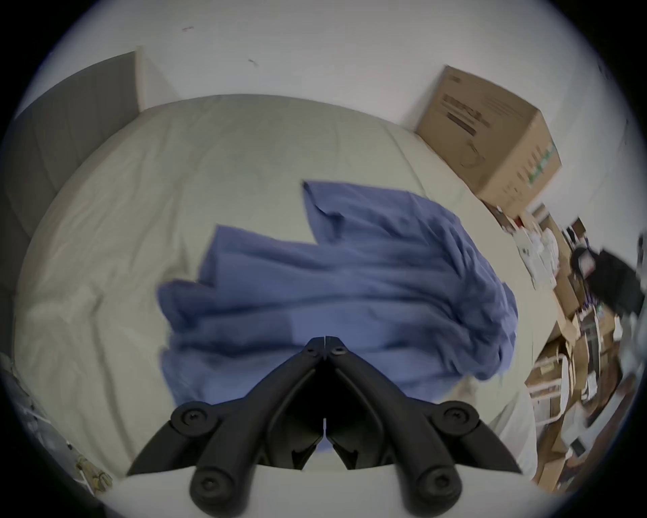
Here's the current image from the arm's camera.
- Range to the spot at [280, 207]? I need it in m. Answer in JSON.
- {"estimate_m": 0.253}
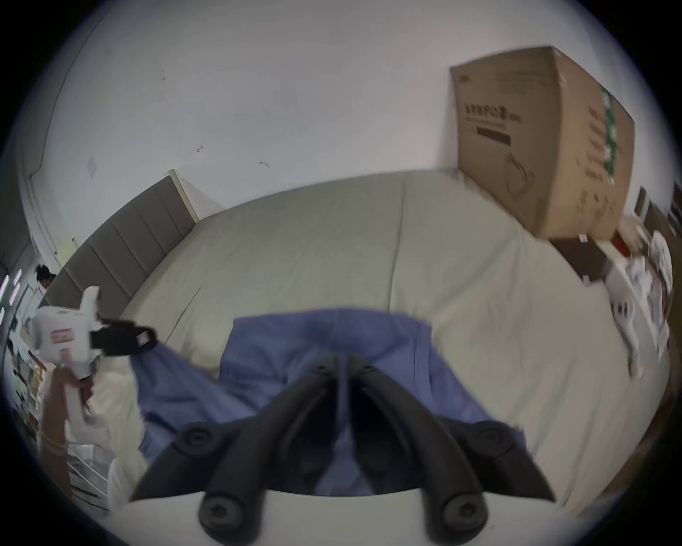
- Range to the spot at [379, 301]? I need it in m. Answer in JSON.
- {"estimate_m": 0.329}
